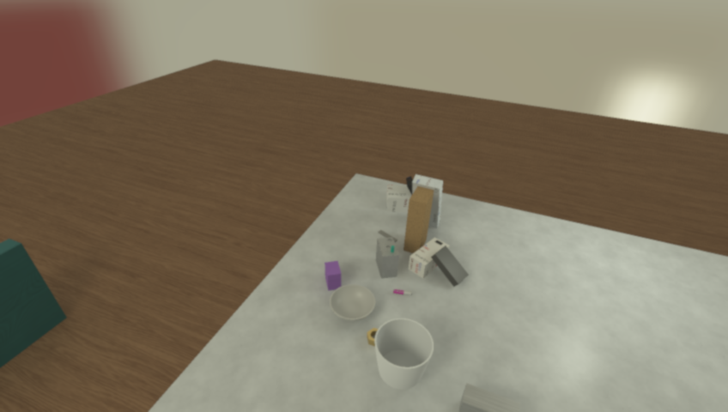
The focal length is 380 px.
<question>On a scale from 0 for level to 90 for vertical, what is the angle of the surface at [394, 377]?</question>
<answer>approx. 82°</answer>
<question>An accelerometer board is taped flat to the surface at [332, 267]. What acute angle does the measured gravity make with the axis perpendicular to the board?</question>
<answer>approx. 0°</answer>
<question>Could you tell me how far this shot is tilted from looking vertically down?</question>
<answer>approx. 56°</answer>
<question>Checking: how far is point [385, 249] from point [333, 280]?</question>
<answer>approx. 148 millimetres</answer>
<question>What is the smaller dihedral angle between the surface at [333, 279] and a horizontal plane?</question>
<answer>approx. 89°</answer>
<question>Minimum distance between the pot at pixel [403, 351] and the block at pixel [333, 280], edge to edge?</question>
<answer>approx. 195 millimetres</answer>
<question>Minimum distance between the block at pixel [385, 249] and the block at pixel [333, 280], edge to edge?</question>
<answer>approx. 105 millimetres</answer>
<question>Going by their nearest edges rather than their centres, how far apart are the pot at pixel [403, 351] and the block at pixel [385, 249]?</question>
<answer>approx. 197 millimetres</answer>
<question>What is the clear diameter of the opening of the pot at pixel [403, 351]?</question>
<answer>approx. 105 millimetres</answer>
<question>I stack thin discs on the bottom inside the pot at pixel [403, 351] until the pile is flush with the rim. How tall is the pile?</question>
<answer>approx. 83 millimetres</answer>
